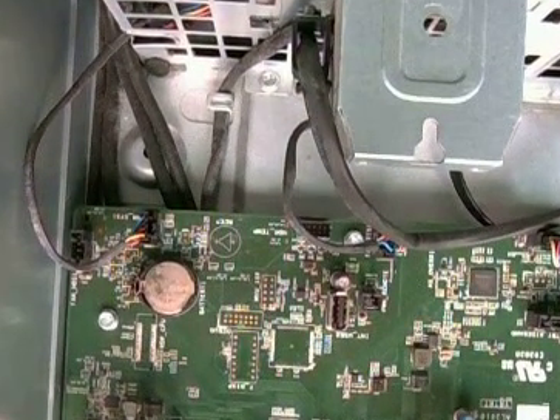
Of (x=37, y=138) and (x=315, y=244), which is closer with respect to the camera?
(x=37, y=138)

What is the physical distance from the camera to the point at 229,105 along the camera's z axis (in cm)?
25.5

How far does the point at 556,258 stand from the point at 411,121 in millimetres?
98

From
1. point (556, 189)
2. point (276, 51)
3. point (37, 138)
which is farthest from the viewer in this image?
point (556, 189)

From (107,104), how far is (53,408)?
124mm

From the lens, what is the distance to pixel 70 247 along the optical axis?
237mm

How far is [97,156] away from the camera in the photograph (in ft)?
0.843

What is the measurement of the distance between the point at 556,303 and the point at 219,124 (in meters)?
0.153

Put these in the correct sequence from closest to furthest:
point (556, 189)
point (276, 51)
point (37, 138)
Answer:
1. point (37, 138)
2. point (276, 51)
3. point (556, 189)

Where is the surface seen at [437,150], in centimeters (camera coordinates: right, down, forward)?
(4.1, -1.5, 16.1)

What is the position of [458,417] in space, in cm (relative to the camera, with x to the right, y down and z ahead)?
(6.9, 8.0, 22.9)

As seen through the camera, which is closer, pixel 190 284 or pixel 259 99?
pixel 190 284

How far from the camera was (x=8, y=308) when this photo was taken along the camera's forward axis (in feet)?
0.625

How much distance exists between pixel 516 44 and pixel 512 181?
10.5cm

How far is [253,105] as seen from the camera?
0.259 meters

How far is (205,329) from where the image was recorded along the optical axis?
0.236 m

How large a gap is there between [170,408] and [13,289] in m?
0.077

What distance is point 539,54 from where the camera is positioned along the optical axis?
0.748 feet

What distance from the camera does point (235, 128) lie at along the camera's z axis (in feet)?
0.849

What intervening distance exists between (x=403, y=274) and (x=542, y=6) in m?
0.104

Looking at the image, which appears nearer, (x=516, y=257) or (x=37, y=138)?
(x=37, y=138)

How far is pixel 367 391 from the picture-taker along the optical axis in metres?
0.234

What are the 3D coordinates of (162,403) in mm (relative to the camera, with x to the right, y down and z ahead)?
(-46, 75, 232)
